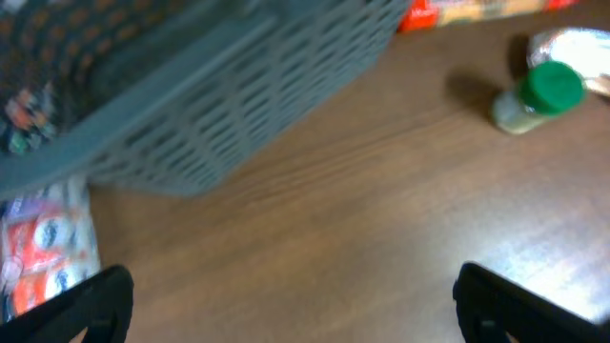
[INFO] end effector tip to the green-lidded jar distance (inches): 16.3
